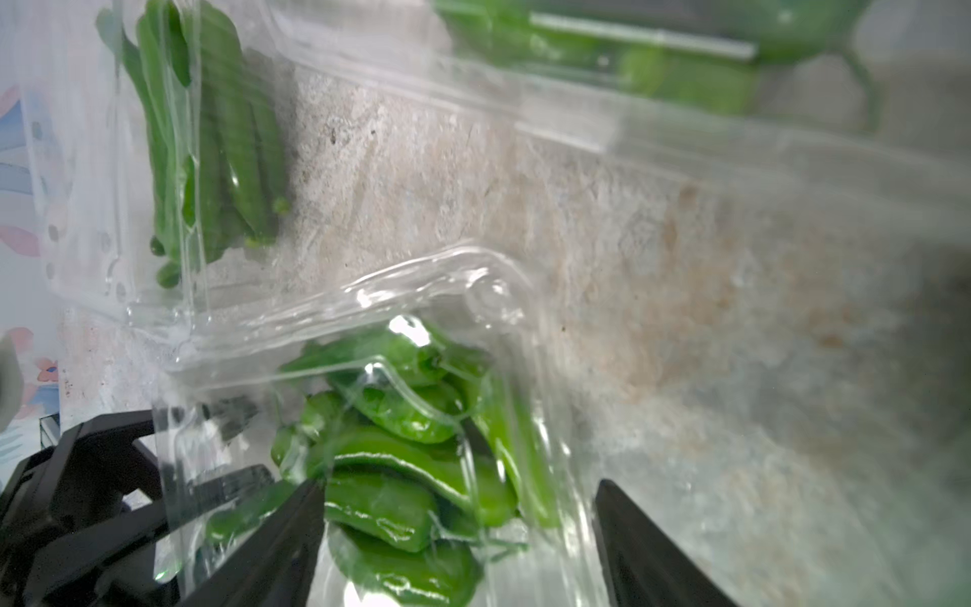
If I wanted my jaws lined up with the peppers at (400, 461), how far would I slide sideways? Use cm. Just the number. Positive means left. Answer: +2.6
how much further does the gripper need to advance to be level with the peppers at (400, 461)
Use cm. Just the number. Answer: 2.8
